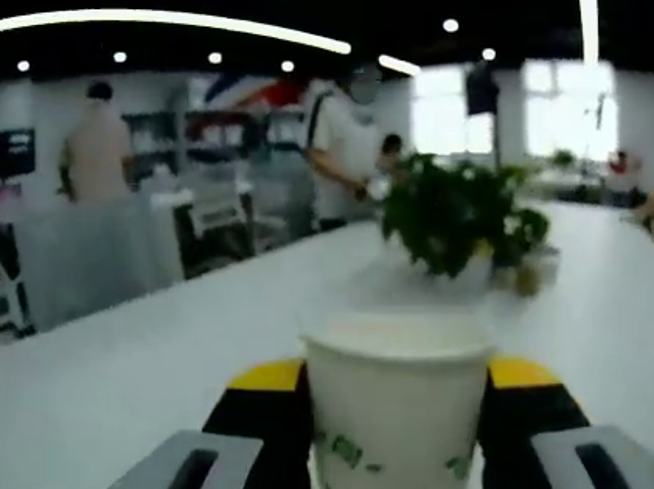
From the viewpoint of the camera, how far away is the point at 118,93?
3.762m

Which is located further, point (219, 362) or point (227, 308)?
point (227, 308)

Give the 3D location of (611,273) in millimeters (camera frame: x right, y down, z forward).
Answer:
(745, 98, 639)

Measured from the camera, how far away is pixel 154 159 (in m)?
4.325

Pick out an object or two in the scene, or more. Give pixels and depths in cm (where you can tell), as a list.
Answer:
- white bench (87,412)
- potted plant (460,218): 55.6 cm
- paper cup (396,435): 8.2 cm

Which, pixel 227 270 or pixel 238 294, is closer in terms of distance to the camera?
pixel 238 294

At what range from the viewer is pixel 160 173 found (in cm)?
442.4

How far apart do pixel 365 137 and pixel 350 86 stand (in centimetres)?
25.1

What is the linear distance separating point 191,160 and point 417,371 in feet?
17.434

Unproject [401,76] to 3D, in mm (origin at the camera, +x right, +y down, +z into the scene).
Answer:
(1319, -3149, 5535)

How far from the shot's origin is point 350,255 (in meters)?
1.017

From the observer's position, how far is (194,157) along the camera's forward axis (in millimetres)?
4786

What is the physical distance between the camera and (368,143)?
1.434 metres

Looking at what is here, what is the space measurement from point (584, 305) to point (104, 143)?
95.52 inches

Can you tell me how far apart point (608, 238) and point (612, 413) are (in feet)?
3.160

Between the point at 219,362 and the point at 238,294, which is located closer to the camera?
the point at 219,362

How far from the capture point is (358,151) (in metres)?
1.411

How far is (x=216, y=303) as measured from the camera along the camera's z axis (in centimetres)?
74.3
